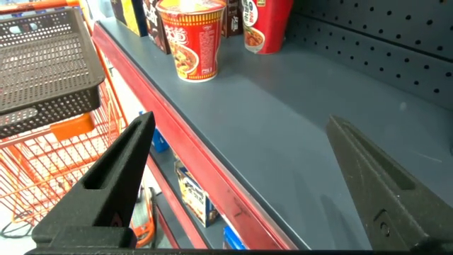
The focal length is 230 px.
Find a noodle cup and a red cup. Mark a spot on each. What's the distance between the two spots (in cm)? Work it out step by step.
Noodle cup: at (192, 39), depth ≈ 32.7 cm
Red cup: at (265, 25), depth ≈ 41.2 cm
Difference across the image ≈ 13.0 cm
Depth difference = 41.2 − 32.7 = 8.5 cm
Total distance = √(difference across the image² + depth difference²) = √(13.0² + 8.5²) = 15.5 cm
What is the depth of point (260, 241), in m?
0.21
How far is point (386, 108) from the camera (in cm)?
33.1
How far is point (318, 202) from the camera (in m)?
0.23
